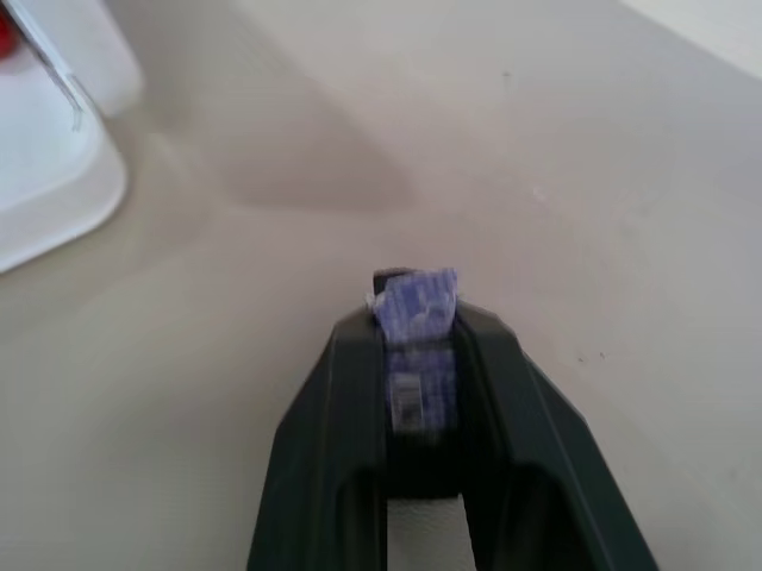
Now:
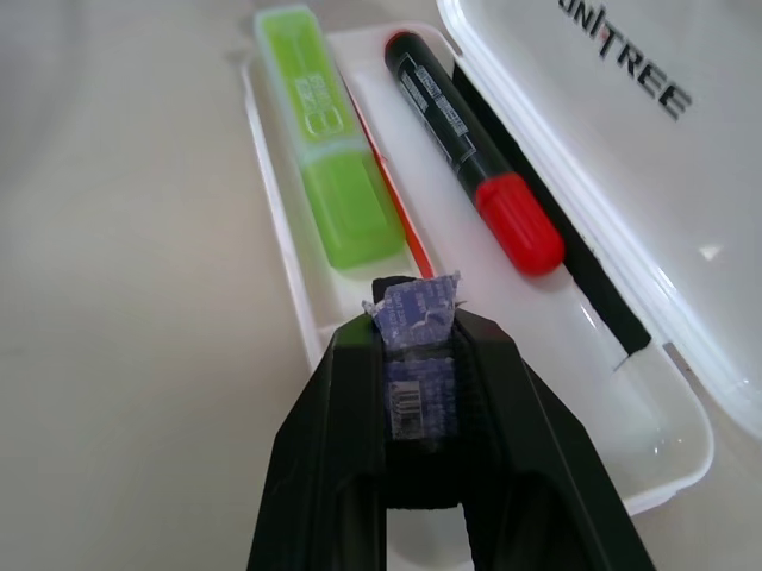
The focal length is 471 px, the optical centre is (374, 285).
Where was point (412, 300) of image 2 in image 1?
moved
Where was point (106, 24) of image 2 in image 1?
out of view
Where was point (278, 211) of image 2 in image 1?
out of view
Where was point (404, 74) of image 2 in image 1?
out of view
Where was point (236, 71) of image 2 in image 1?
out of view
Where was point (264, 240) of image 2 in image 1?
out of view
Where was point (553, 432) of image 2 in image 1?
on the gripper
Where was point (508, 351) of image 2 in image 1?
on the gripper
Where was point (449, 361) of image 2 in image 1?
on the gripper
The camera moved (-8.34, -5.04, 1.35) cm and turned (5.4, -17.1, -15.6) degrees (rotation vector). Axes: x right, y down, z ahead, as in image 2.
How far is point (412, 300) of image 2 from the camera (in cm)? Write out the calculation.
Same point in image 1: it moved, so can't triangulate
Estimated depth ≈ 8.3 cm
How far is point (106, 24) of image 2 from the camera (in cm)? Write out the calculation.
Same point in image 1: out of view, so can't triangulate
Estimated depth ≈ 23.8 cm
